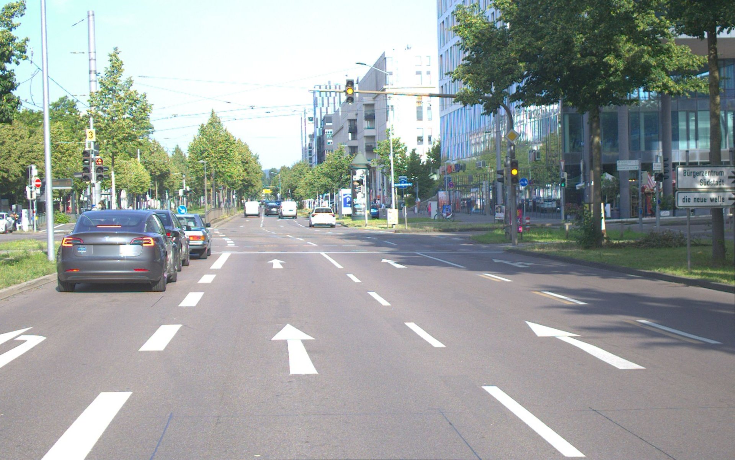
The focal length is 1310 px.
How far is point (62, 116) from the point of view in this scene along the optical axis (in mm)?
32061

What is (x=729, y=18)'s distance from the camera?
1031 inches

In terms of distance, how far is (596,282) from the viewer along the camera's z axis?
27.9 m

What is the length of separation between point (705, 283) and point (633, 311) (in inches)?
223

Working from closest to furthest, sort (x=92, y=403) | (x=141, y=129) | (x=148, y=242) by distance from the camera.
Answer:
(x=92, y=403) < (x=148, y=242) < (x=141, y=129)

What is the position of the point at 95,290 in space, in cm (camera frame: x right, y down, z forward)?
(-460, 111, 2238)

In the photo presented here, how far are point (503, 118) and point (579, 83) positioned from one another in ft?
8.06

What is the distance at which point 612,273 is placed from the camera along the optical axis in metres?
30.7

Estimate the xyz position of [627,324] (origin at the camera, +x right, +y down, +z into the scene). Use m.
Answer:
(3.54, 1.32, 17.68)

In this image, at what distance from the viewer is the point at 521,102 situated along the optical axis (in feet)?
125

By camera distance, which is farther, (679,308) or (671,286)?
(671,286)

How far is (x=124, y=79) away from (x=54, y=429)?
132 ft

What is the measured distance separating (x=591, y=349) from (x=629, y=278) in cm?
1543

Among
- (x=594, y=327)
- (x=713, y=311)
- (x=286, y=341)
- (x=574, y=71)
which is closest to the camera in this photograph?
(x=286, y=341)

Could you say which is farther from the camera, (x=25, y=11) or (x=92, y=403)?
(x=25, y=11)

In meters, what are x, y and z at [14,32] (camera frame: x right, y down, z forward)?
(-6.67, -3.65, 24.99)

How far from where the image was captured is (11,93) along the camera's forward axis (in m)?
24.8

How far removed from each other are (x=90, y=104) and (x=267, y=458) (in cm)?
4376

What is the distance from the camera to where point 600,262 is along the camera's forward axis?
3326cm

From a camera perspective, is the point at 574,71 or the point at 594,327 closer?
the point at 594,327

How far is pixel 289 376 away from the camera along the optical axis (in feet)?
39.9

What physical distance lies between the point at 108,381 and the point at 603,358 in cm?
500

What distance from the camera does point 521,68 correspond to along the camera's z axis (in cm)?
3850
